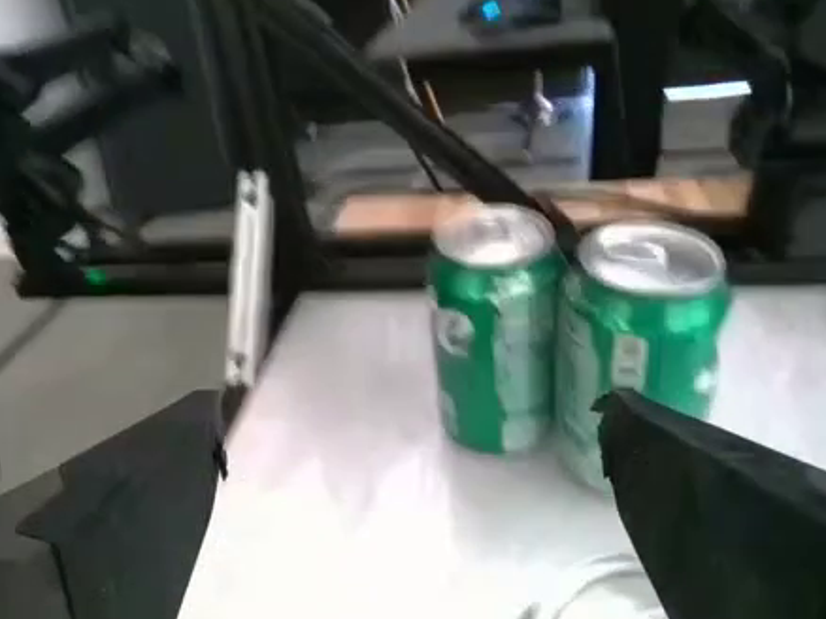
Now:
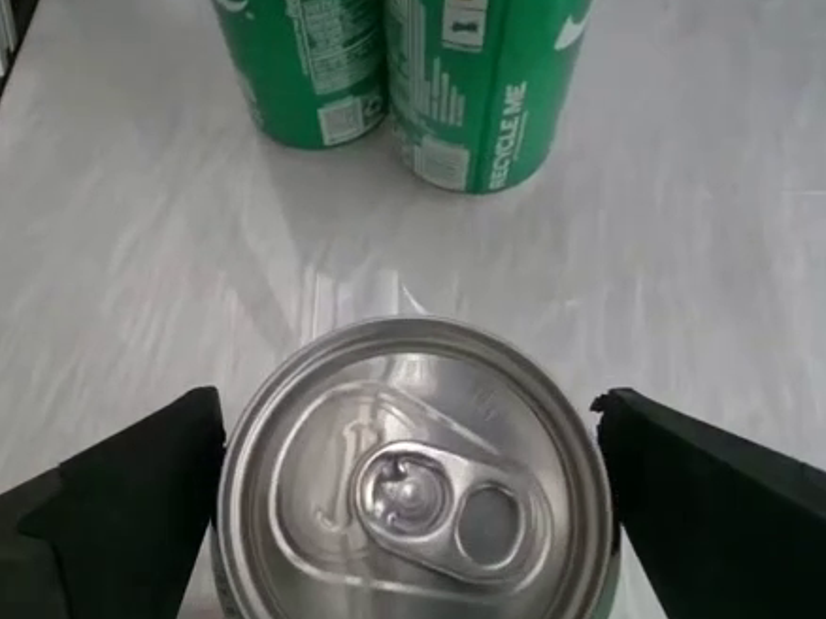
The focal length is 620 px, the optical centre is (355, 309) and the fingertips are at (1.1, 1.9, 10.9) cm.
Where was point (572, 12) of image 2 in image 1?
[707, 368]
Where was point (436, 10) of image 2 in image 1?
[607, 359]
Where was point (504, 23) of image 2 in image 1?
[659, 371]
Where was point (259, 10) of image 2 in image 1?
[471, 351]
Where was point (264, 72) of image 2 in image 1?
[465, 393]
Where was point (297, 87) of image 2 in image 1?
[489, 405]
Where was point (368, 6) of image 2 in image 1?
[545, 356]
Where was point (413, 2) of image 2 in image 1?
[589, 354]
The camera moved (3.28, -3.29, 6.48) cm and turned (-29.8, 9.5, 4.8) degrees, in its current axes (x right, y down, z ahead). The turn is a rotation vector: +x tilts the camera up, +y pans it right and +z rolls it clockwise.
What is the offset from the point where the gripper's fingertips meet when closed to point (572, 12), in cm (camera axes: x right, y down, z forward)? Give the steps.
Same point in image 1: (707, 368)
Lens distortion: small, but the point shifts too little to triangulate reliably
Depth ≈ 17.0 cm
Right of the camera = (x − centre x) × depth ÷ focal length = (572 − 355) × 17.0 ÷ 620 = 6.0 cm
Down from the camera = (y − centre y) × depth ÷ focal length = (12 − 309) × 17.0 ÷ 620 = -8.1 cm
From the fingertips = (right, down, depth) − fingertips = (6.0, -8.1, 17.0) − (1.1, 1.9, 10.9) = (4.9, -10.0, 6.1) cm
Is that point where the fingertips would close? no
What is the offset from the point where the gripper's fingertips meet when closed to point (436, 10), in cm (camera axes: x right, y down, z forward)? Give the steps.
Same point in image 1: (607, 359)
Lens distortion: small
With the camera's turn undone = (607, 359) rotated by (29.8, -9.5, -4.8) degrees = (501, 4)
Parallax in x = 501 − 436 = 65 px
Pixels from centre = 501 − 355 = 146 px
Depth = (focal length × move right − pixels from centre × move ahead) ÷ parallax = (620 × 3.28 − 146 × 6.48) ÷ 65 = (2033.6 − 946.08) ÷ 65 = 1087.52 ÷ 65 = 16.7 cm
Right of the camera = (x − centre x) × depth ÷ focal length = (436 − 355) × 16.7 ÷ 620 = 2.2 cm
Down from the camera = (y − centre y) × depth ÷ focal length = (10 − 309) × 16.7 ÷ 620 = -8.1 cm
From the fingertips = (right, down, depth) − fingertips = (2.2, -8.1, 16.7) − (1.1, 1.9, 10.9) = (1.1, -10.0, 5.8) cm
Is that point where the fingertips would close? no
